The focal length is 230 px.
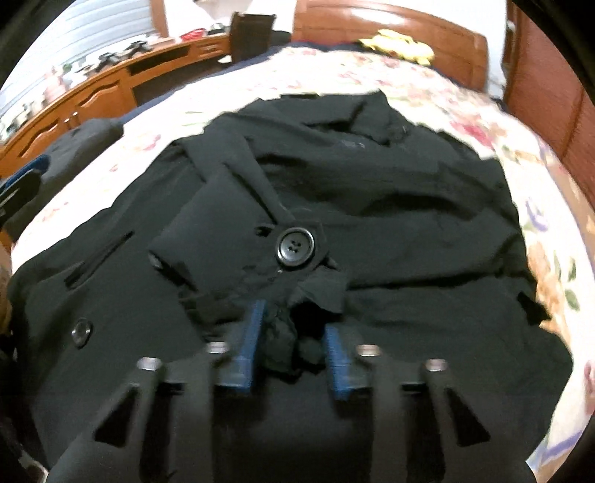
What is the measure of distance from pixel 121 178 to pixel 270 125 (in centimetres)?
25.0

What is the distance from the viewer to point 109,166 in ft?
1.03

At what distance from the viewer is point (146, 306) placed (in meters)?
0.13

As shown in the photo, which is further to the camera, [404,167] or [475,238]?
[404,167]

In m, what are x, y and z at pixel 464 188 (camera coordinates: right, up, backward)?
(0.161, 0.053, -0.162)

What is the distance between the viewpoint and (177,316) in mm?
132

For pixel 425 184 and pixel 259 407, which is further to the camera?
pixel 425 184

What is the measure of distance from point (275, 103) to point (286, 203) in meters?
0.27

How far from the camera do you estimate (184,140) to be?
0.27 metres

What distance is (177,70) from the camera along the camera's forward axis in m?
1.05

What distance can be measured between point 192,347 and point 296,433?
0.250 ft

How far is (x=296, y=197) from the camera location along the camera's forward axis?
0.590ft

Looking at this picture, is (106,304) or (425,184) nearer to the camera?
(106,304)

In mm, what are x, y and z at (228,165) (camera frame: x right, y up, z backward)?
(-54, 70, -187)

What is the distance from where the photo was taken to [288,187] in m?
0.18

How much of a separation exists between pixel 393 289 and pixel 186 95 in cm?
77.3

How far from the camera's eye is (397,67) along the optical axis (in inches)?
34.99
